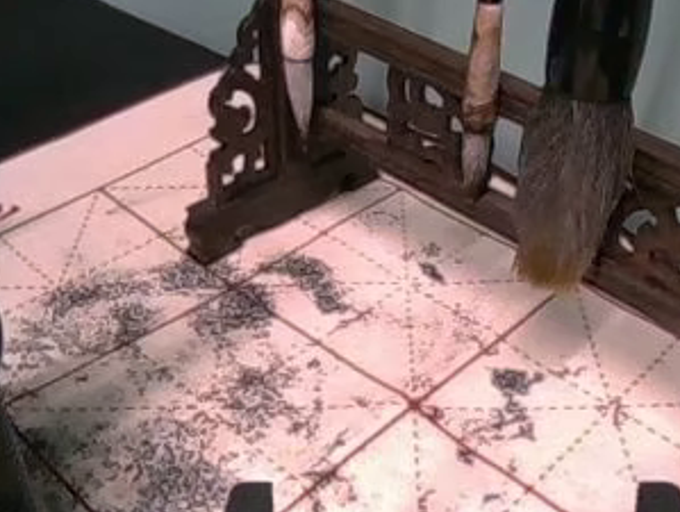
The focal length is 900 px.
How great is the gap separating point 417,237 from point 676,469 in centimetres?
14.9

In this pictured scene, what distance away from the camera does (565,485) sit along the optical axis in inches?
11.16

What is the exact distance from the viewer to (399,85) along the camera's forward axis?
31.8cm

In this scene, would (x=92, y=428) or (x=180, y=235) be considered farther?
(x=180, y=235)

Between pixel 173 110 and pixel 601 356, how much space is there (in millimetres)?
263

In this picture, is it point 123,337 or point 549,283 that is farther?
point 123,337

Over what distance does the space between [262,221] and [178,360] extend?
3.22 inches

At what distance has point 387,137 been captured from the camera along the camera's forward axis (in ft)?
1.100

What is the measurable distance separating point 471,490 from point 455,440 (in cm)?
2.1

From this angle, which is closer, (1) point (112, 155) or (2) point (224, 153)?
(2) point (224, 153)

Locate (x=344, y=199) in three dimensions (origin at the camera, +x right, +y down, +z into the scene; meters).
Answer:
(0.003, -0.026, 0.414)

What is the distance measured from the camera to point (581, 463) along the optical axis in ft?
0.951

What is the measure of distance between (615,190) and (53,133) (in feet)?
1.028

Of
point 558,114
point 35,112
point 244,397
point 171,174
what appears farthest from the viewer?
point 35,112

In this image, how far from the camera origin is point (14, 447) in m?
0.230

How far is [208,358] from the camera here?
33.2cm

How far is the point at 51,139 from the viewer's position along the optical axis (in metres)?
0.457

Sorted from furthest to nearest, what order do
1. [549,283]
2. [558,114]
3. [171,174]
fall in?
[171,174], [549,283], [558,114]

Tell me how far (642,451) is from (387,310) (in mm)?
109

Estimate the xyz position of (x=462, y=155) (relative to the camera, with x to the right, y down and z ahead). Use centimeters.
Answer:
(4.2, -3.4, 30.0)

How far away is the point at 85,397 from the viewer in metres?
0.318

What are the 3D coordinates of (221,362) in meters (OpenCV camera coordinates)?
(-0.042, 0.039, 0.331)

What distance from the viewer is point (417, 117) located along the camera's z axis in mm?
320
